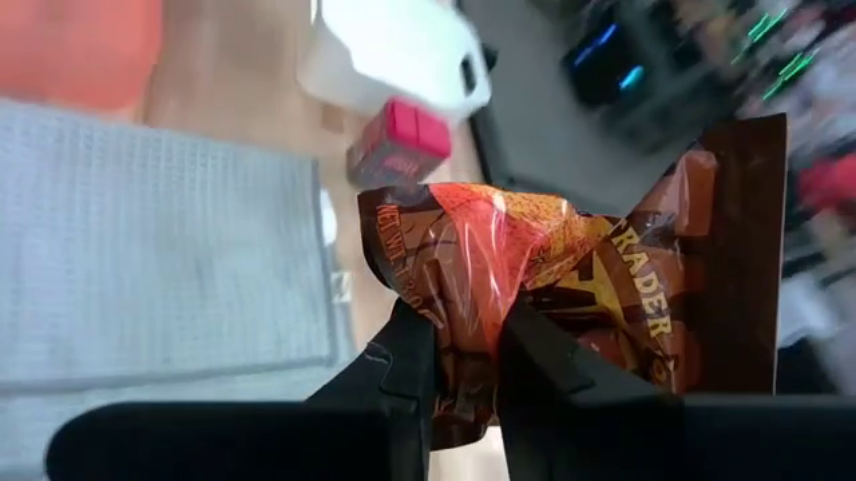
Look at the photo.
**Question:** Towing the red lid near (417, 128) and the packet near (656, 281) away from the lens together, is the packet near (656, 281) the trailing one?
**Answer:** Yes.

**Question:** Say the packet near (656, 281) is blown leftward. Does it drift toward the middle or the edge of the image?
**Answer:** The middle.

**Question:** To swap the packet near (656, 281) and the red lid near (417, 128), which way should someone at the camera slide the packet near (656, 281), left or right?
**Answer:** Left.

**Question:** If the two objects were slid sideways until they lined up along the camera's line of sight, which would be blocked from view, the packet near (656, 281) or the red lid near (417, 128)?
**Answer:** The red lid.

